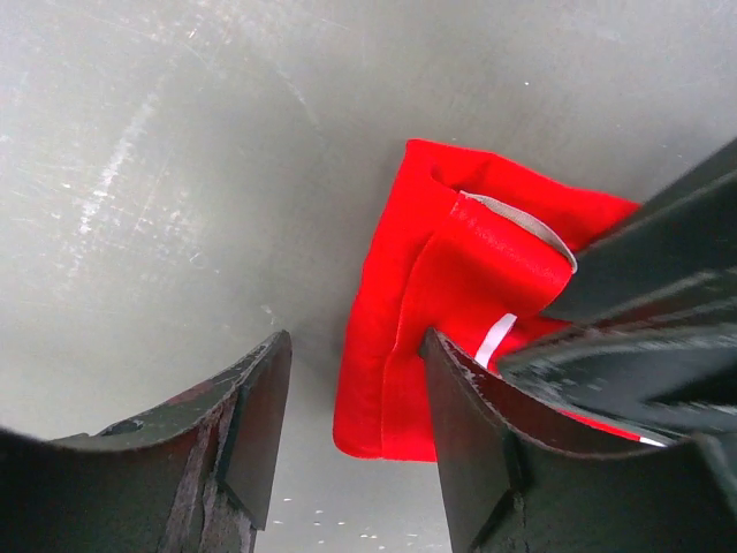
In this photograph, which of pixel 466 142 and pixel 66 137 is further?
pixel 466 142

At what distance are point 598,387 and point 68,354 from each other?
15.3cm

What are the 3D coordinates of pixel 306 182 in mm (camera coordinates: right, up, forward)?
(-19, 30, 137)

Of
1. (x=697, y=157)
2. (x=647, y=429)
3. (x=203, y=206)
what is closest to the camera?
(x=647, y=429)

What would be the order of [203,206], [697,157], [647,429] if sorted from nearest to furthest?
[647,429]
[203,206]
[697,157]

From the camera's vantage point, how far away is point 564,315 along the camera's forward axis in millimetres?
147

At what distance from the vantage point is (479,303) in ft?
0.462

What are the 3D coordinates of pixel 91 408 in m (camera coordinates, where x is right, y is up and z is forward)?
(-0.091, -0.042, 0.148)

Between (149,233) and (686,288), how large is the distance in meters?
0.137

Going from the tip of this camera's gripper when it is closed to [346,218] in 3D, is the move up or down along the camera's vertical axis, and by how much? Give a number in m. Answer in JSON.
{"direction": "up", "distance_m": 0.040}

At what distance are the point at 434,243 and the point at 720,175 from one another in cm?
7.5

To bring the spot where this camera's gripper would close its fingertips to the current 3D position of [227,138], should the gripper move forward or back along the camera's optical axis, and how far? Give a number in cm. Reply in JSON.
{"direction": "back", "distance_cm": 2.2}

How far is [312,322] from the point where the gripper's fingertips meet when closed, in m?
0.017

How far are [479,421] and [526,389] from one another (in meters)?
0.049

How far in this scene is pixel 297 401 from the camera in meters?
0.165

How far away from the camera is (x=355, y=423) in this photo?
5.91 inches

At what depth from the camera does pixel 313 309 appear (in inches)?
6.01

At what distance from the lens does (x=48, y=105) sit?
115mm

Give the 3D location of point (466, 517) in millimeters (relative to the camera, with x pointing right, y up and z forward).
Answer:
(20, -48, 90)

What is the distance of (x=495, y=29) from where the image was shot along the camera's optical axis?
13.3 cm

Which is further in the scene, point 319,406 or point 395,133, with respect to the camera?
point 319,406

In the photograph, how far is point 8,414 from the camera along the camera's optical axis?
0.142m

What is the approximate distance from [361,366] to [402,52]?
0.095 metres

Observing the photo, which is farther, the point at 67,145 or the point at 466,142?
the point at 466,142

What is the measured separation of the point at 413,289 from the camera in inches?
5.34

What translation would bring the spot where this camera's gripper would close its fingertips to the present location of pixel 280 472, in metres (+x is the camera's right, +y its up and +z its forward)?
(-0.031, -0.055, 0.026)

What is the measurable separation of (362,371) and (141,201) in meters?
0.083
